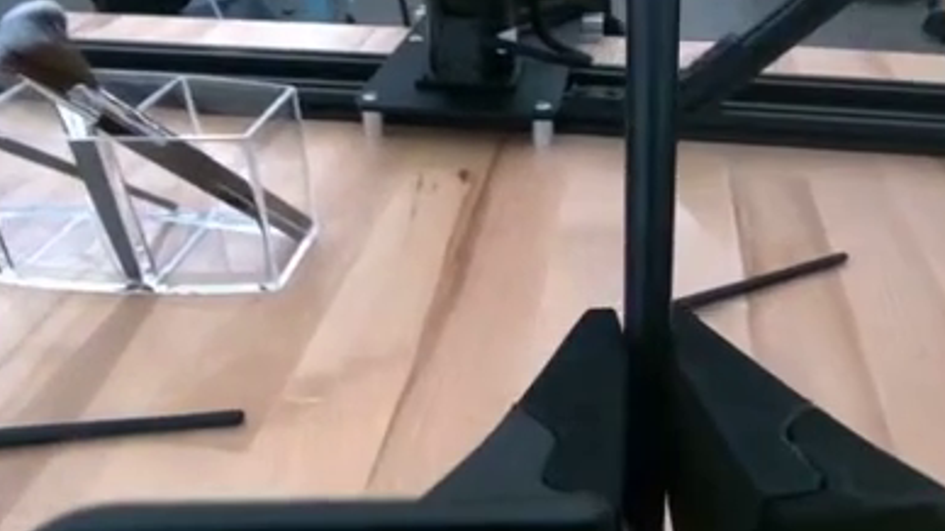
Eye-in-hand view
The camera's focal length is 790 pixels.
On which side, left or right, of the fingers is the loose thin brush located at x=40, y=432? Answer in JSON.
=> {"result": "left"}
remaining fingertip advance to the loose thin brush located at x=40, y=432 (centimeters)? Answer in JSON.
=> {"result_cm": 14.0}
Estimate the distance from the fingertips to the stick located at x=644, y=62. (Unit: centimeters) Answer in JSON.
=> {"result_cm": 4.3}
